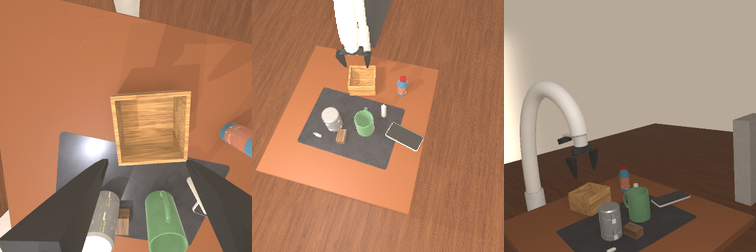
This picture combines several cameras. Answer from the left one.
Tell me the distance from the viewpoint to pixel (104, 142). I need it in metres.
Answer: 0.313m
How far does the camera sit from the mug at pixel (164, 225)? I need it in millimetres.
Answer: 258mm
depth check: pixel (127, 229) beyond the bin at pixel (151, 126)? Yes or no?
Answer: Yes
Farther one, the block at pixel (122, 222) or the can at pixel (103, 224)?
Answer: The block
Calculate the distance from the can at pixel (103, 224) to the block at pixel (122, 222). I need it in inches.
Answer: 4.0in
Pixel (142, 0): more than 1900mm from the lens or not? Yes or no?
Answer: No
